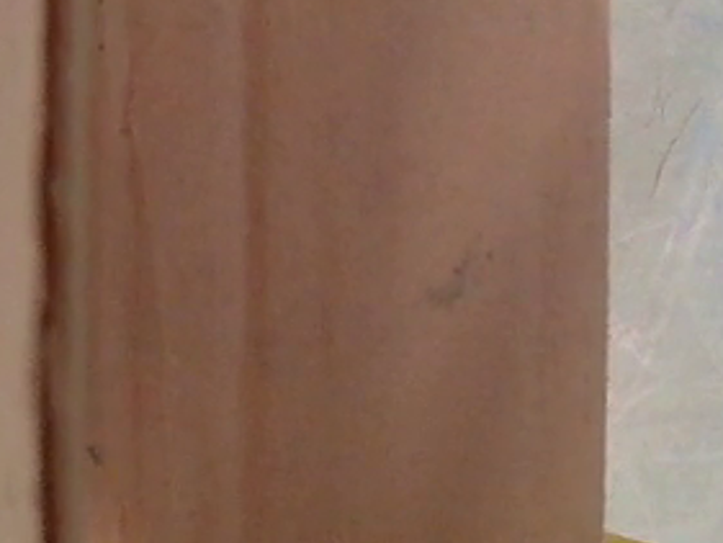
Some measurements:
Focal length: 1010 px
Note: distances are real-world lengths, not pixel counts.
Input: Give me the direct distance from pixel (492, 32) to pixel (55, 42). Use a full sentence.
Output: A straight line from pixel (492, 32) to pixel (55, 42) would be 1.1 inches long.
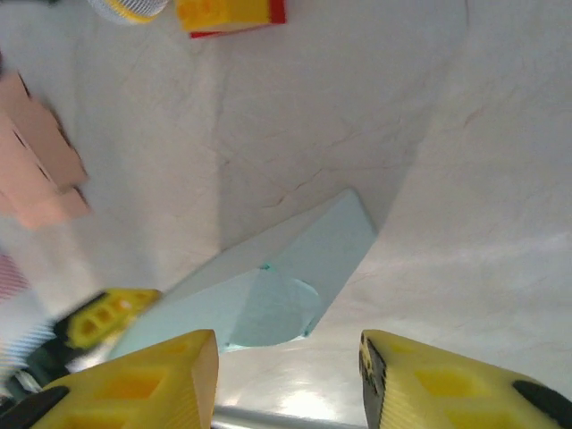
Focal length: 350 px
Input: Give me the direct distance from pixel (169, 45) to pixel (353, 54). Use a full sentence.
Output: A straight line from pixel (169, 45) to pixel (353, 54) would be 5.8 inches long.
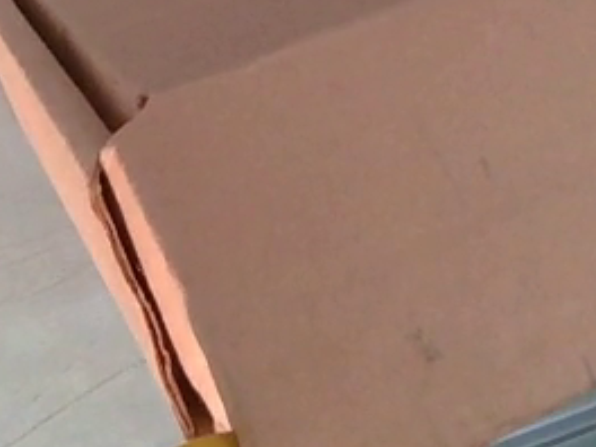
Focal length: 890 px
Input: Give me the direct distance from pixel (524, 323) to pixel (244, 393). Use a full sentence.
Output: A straight line from pixel (524, 323) to pixel (244, 393) would be 1.3 inches long.
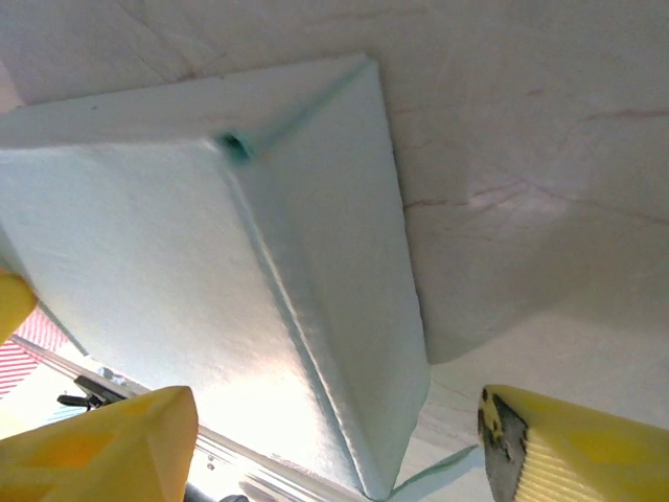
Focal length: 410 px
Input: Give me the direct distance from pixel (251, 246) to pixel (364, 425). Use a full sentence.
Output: A straight line from pixel (251, 246) to pixel (364, 425) would be 2.1 inches long.
